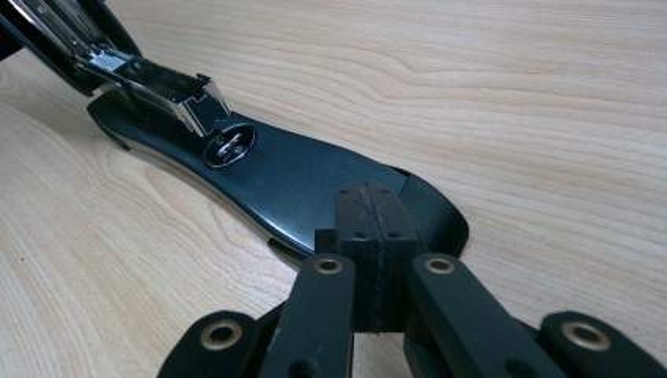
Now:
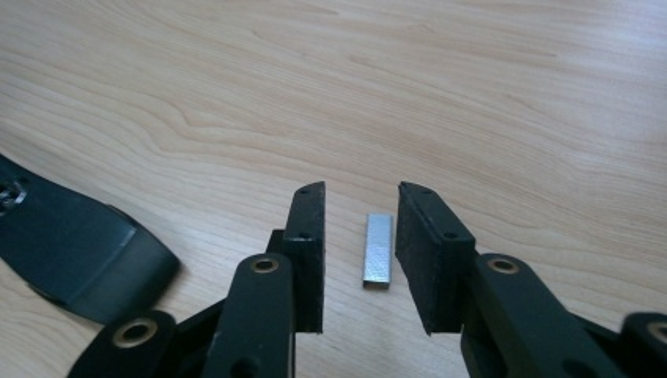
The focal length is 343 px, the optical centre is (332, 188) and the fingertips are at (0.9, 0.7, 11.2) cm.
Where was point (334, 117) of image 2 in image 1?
[627, 46]
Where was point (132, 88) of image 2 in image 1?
[333, 44]
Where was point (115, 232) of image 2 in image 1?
[379, 180]
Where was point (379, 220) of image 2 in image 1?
out of view
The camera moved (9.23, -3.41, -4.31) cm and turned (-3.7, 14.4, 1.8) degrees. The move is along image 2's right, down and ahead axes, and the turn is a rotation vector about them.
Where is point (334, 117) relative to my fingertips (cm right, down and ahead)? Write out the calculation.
Match in image 1: (627, 46)
Lens distortion: small
Corrected for the turn = (627, 46) rotated by (3.7, -14.4, -1.8) degrees = (503, 37)
Parallax in x = 503 − 334 = 169 px
Pixels from centre = 503 − 332 = 171 px
Depth = (focal length × move right − pixels from centre × move ahead) ÷ parallax = (343 × 9.23 − 171 × (-4.31)) ÷ 169 = (3165.89 − (-737.01)) ÷ 169 = 3902.9 ÷ 169 = 23.1 cm
Right of the camera = (x − centre x) × depth ÷ focal length = (334 − 332) × 23.1 ÷ 343 = 0.1 cm
Down from the camera = (y − centre y) × depth ÷ focal length = (117 − 188) × 23.1 ÷ 343 = -4.8 cm
Offset = (right, down, depth) − fingertips = (0.1, -4.8, 23.1) − (0.9, 0.7, 11.2) = (-0.8, -5.5, 11.9) cm
If I closed now, would that point be between the fingertips? no
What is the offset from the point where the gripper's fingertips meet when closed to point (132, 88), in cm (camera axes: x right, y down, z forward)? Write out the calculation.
Match in image 1: (333, 44)
Lens distortion: small
Corrected for the turn = (333, 44) rotated by (3.7, -14.4, -1.8) degrees = (238, 13)
Parallax in x = 238 − 132 = 106 px
Pixels from centre = 238 − 332 = -94 px
Depth = (focal length × move right − pixels from centre × move ahead) ÷ parallax = (343 × 9.23 − (-94) × (-4.31)) ÷ 106 = (3165.89 − 405.14) ÷ 106 = 2760.75 ÷ 106 = 26.0 cm
Right of the camera = (x − centre x) × depth ÷ focal length = (132 − 332) × 26.0 ÷ 343 = -15.2 cm
Down from the camera = (y − centre y) × depth ÷ focal length = (88 − 188) × 26.0 ÷ 343 = -7.6 cm
Offset = (right, down, depth) − fingertips = (-15.2, -7.6, 26.0) − (0.9, 0.7, 11.2) = (-16.1, -8.3, 14.8) cm
If I closed now, would that point be between the fingertips? no
